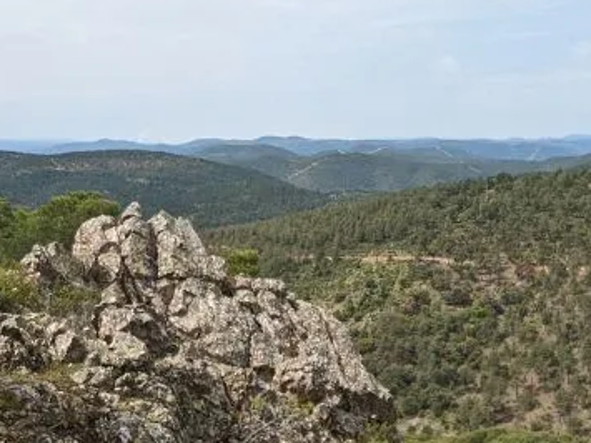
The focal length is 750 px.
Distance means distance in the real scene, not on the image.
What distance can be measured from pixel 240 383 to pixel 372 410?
2.87 metres

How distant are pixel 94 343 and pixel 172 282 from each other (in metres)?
4.12

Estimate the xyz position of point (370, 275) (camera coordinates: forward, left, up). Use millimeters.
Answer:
(72080, -7527, -5193)

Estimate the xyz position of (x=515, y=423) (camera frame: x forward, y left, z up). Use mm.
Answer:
(54819, -16513, -15071)

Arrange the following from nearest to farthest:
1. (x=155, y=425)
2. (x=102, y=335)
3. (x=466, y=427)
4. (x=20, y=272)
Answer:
(x=155, y=425), (x=102, y=335), (x=20, y=272), (x=466, y=427)

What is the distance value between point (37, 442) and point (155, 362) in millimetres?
2684

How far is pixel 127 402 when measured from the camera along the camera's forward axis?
9.72 m

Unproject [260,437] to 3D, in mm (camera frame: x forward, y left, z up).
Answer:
(10937, 408, -3016)

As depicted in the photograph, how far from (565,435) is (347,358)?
38051 millimetres

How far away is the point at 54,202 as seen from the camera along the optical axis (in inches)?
1077

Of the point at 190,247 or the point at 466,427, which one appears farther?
the point at 466,427

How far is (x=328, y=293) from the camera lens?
69.7 metres

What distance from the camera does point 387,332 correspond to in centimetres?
6295

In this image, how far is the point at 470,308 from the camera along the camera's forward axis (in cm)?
6685

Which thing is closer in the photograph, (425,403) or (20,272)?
(20,272)

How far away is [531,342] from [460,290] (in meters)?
8.86

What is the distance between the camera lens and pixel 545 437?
3987 cm

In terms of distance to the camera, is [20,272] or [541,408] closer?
[20,272]

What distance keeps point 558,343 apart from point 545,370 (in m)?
4.07

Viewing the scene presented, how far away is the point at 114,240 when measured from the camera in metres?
15.7

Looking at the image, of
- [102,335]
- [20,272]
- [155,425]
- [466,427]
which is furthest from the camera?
[466,427]

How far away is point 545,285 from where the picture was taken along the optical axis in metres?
71.1

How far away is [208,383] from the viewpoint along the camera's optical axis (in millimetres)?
11289
